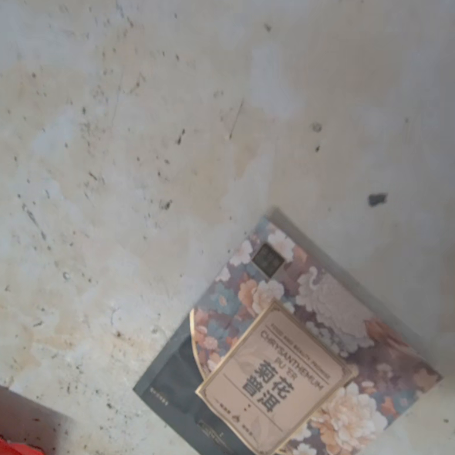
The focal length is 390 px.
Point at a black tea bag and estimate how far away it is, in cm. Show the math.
Pixel: (285, 370)
Opposite edges: (197, 450), (354, 296)
Size in pixels = √((354 - 197)² + (450 - 296)²) = 220 px
True size ≈ 8.7 cm
Depth = focal length × true size / size in pixels = 390 × 8.7 / 220 = 15.4 cm
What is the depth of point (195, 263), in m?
0.15
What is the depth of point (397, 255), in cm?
13.3
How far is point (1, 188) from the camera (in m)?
0.17
